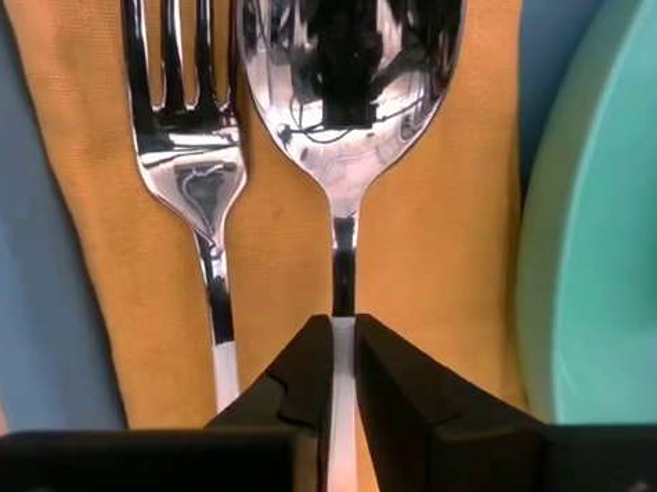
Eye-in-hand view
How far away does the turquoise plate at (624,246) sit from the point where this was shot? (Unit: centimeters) 17 cm from the camera.
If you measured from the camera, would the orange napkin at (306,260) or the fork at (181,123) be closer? That would be the fork.
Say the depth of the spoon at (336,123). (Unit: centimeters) 10 cm from the camera.
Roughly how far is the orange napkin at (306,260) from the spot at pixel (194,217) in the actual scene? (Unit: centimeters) I'd say 3 cm.
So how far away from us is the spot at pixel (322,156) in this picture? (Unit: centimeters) I'd say 10 cm.
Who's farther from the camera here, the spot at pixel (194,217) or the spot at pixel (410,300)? Looks like the spot at pixel (410,300).
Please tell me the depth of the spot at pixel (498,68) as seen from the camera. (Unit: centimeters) I'd estimate 12 cm.
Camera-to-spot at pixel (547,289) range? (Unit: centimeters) Somewhere near 13 cm.
